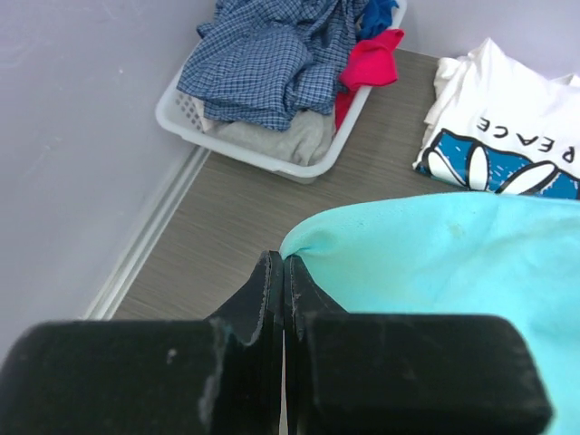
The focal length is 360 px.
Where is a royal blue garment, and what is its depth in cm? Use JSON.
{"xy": [377, 14], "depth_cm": 49.9}
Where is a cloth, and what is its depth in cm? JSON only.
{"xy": [268, 61], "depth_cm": 43.6}
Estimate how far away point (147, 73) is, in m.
0.48
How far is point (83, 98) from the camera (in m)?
0.41
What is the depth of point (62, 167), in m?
0.42
